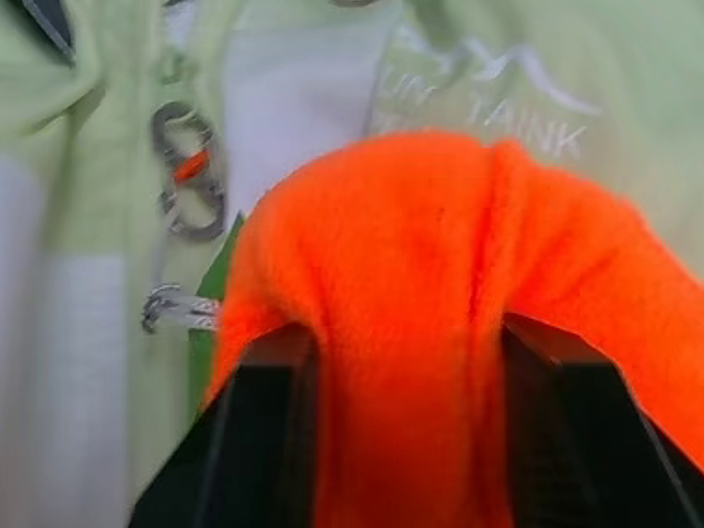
The estimated depth of the orange pompom at (554, 256) from the camera is 9.9 cm.
The spot at pixel (701, 341) and the spot at pixel (271, 302) are 5.8 cm apart.
The spot at pixel (271, 302) has a depth from the camera of 9.6 cm.
Of the spot at pixel (701, 341) and the spot at pixel (575, 395), nearest the camera position is the spot at pixel (575, 395).
The spot at pixel (312, 332) lies at roughly 9.1 cm from the camera.
The distance separating the orange pompom at (554, 256) and the spot at pixel (575, 395) is roughly 3.0 cm.
The range from the camera to the spot at pixel (699, 404) is 9.5 cm.
Between the spot at pixel (312, 332) and the spot at pixel (462, 145), the distance is 3.6 cm.
